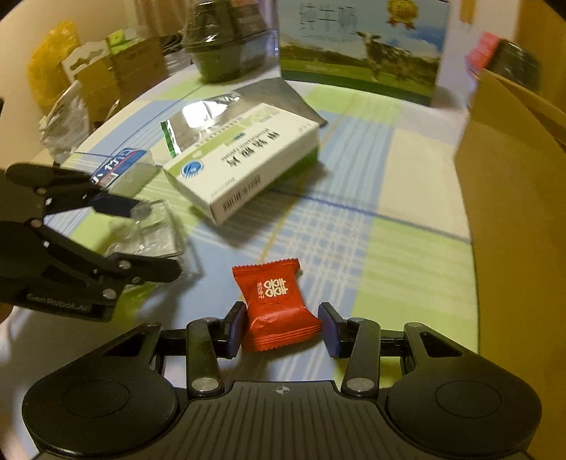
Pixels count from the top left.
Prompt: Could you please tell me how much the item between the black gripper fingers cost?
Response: I'm sorry, but the photo doesn't show how much that item cost.

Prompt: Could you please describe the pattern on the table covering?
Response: Soft blue, green and white checks

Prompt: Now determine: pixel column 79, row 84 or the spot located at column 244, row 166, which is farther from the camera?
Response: pixel column 79, row 84

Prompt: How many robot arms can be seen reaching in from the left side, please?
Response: There is one robot arm reaching in from the left.

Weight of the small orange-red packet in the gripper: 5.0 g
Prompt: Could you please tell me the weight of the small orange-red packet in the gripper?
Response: 5.0 g

